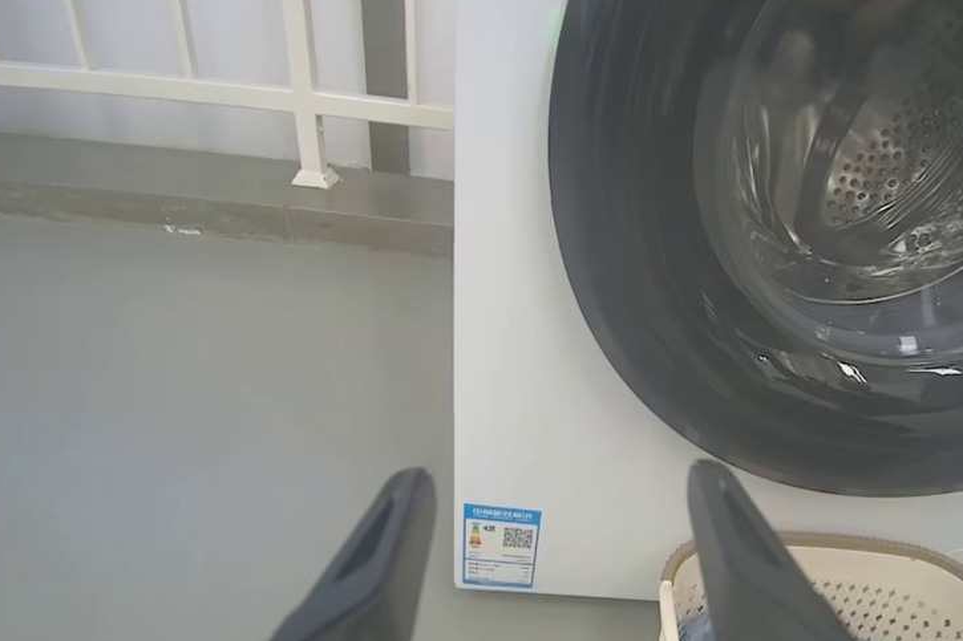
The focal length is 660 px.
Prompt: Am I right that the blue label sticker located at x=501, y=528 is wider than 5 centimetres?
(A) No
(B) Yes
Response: (B) Yes

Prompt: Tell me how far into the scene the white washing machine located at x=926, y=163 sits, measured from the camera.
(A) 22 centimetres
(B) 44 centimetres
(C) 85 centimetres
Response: (B) 44 centimetres

